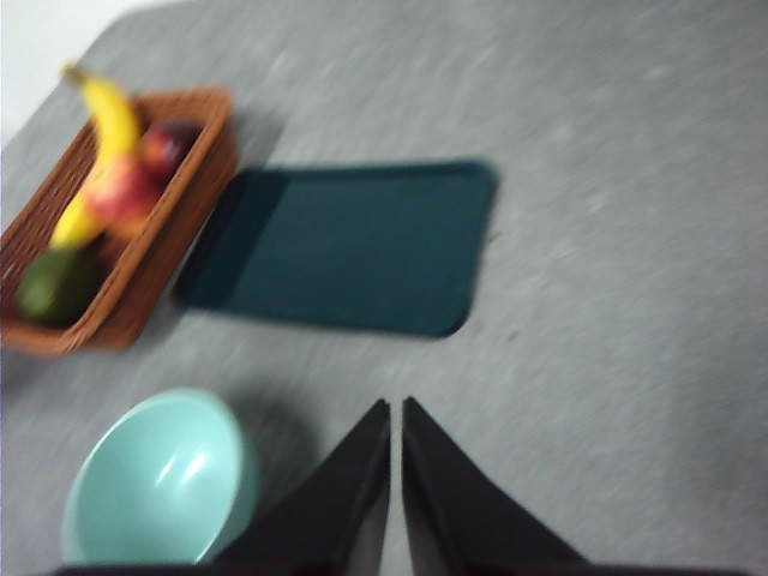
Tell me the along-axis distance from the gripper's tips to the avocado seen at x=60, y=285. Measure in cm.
32.8
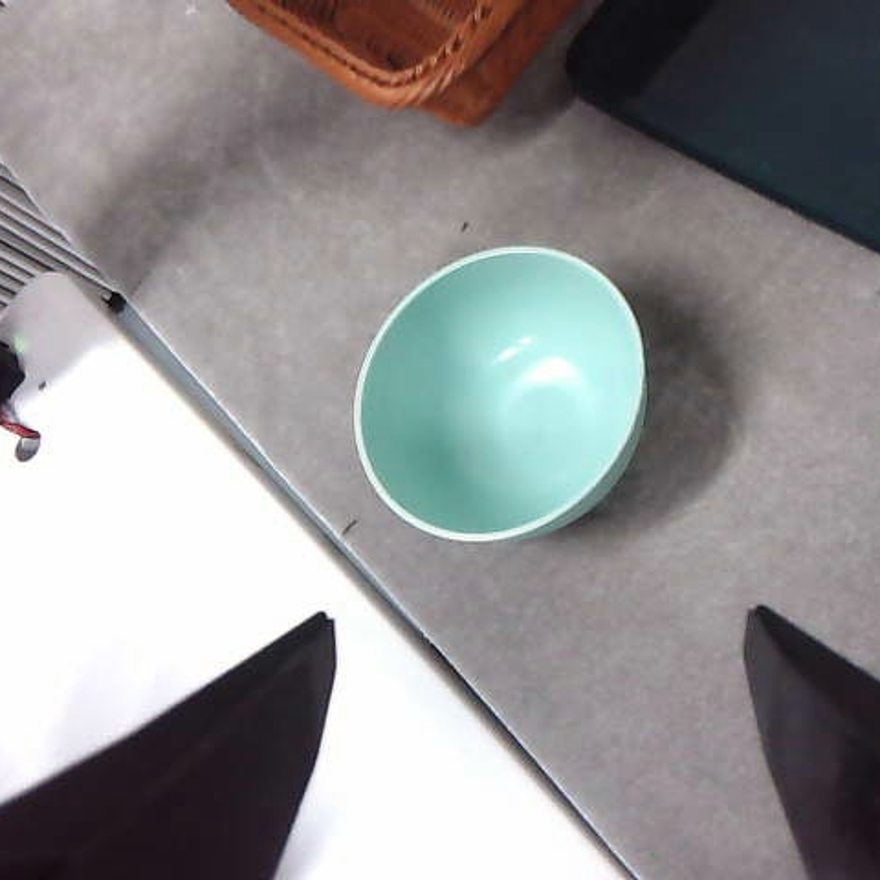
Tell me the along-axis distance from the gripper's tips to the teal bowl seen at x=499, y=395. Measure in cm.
25.0
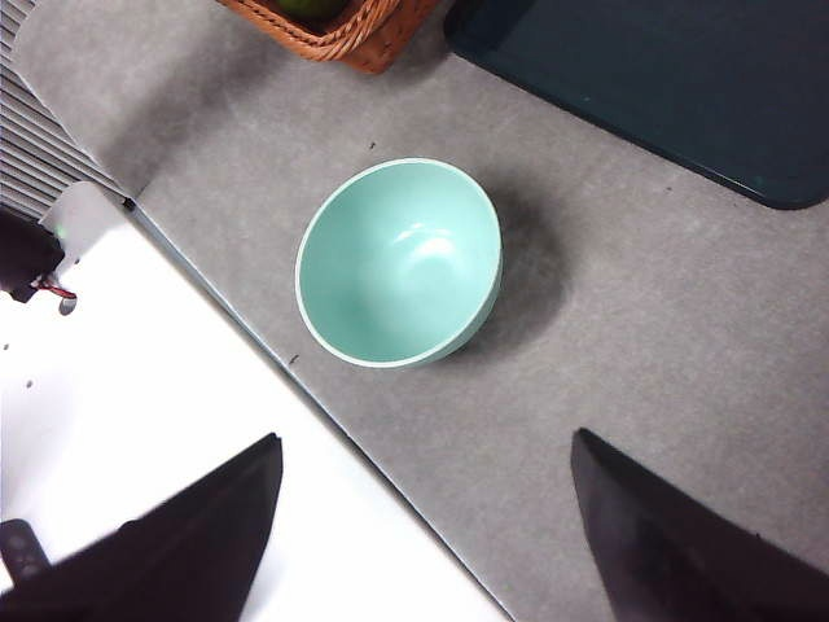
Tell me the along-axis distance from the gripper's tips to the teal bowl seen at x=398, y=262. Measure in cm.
25.2
